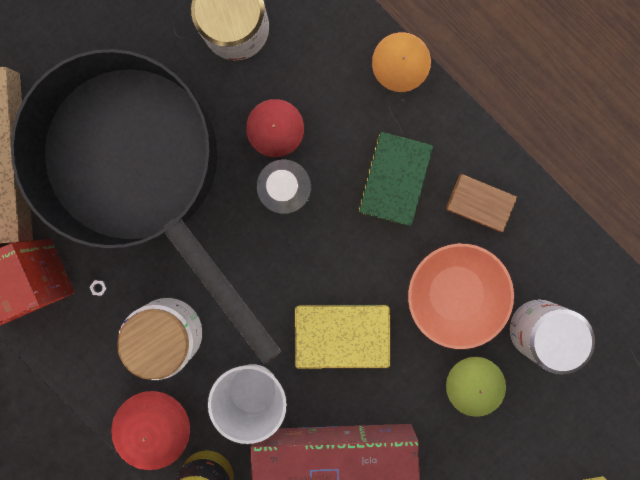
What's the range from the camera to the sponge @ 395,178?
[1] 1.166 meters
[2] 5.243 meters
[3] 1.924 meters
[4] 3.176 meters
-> 1
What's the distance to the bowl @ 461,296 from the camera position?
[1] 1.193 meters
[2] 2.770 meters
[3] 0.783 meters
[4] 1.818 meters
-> 1
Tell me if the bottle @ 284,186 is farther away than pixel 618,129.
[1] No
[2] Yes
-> 1
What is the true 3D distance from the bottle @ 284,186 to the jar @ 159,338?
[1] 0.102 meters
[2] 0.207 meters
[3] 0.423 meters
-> 2
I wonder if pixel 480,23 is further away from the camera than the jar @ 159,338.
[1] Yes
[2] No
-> 1
